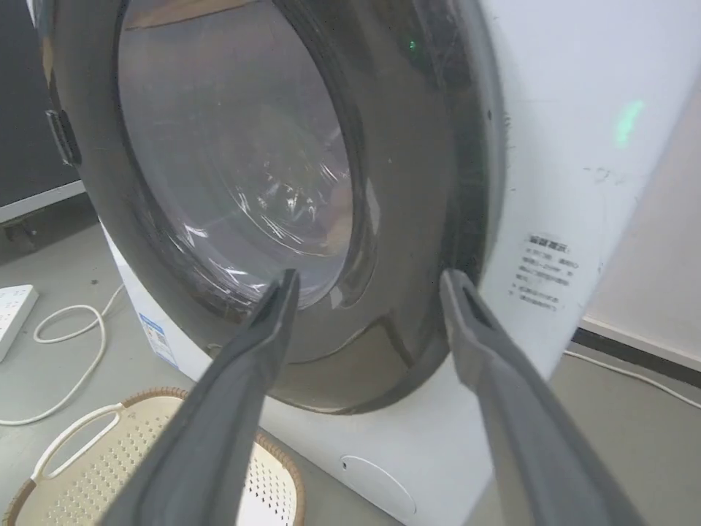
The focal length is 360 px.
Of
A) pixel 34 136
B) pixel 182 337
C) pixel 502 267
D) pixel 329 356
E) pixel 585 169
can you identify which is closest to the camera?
pixel 585 169

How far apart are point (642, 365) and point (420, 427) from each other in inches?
26.38

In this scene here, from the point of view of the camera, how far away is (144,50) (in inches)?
12.97

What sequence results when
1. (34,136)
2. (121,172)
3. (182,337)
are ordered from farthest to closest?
(34,136), (182,337), (121,172)

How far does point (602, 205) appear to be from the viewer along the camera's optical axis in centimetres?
17.7

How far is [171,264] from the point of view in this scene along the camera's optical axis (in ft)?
1.399

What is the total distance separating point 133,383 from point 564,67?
2.625ft

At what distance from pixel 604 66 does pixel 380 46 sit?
0.331 feet

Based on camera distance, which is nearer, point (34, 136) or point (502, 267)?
point (502, 267)

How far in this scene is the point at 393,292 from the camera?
0.711 feet

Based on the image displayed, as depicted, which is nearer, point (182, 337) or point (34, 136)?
point (182, 337)

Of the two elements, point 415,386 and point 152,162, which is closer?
point 415,386

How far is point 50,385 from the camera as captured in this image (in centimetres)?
67.8

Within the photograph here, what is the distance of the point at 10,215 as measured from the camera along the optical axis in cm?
91.8

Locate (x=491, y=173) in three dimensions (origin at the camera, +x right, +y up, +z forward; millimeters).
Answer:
(65, 41, 162)

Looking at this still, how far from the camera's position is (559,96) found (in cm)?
16.7

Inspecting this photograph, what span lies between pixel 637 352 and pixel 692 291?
17.2 centimetres

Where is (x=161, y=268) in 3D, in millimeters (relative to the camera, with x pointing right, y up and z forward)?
(-226, -7, 432)

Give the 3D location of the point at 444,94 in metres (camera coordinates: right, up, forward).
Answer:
(0.040, 0.072, 0.151)

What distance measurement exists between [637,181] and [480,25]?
4.14 inches

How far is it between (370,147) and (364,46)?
0.151 feet

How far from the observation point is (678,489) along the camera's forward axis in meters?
0.536

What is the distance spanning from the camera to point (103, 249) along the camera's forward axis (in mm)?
1061
